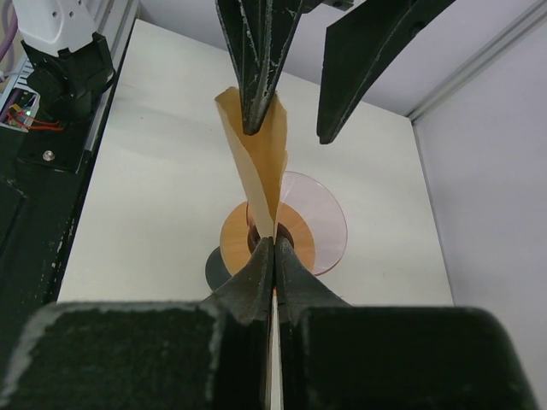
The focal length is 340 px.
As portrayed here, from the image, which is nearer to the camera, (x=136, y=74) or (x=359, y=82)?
(x=359, y=82)

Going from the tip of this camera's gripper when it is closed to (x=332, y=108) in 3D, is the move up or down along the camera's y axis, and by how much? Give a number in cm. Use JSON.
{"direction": "up", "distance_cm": 7.4}

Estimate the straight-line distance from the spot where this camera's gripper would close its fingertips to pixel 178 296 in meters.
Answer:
0.358

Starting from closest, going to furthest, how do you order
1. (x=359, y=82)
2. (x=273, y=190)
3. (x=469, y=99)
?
1. (x=273, y=190)
2. (x=359, y=82)
3. (x=469, y=99)

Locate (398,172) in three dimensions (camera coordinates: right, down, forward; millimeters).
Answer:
(300, -72, 789)

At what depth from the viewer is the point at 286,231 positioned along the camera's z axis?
0.408 meters

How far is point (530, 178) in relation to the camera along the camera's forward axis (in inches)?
24.24

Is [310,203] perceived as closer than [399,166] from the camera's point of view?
Yes

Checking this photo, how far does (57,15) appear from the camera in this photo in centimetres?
34.7

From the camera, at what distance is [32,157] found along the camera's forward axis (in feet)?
1.487

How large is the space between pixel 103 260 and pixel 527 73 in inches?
33.64

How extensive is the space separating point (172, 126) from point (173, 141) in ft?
0.100

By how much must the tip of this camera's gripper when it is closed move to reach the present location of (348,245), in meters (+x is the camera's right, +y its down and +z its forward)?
(0.143, 0.066, 0.477)

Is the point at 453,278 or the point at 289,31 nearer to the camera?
the point at 289,31

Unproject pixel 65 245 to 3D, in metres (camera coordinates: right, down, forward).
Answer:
(-0.275, 0.058, 0.433)

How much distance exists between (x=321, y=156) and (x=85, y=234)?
0.459m

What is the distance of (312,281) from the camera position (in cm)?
9.2

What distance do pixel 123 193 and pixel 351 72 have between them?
0.412 m

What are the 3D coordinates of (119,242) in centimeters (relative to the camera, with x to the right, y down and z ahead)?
(-21.7, 5.7, 46.1)

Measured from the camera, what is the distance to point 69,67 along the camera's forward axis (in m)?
0.385

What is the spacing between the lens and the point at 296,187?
38.3 centimetres

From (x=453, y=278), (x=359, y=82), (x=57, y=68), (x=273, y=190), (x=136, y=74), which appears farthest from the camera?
(x=453, y=278)

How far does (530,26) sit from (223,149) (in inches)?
26.87

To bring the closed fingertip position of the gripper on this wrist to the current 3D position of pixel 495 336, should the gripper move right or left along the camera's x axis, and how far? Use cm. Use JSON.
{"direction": "right", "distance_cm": 2.2}

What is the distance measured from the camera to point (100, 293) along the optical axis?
0.424m

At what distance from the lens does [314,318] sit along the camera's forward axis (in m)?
0.033

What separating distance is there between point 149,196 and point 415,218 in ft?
1.858
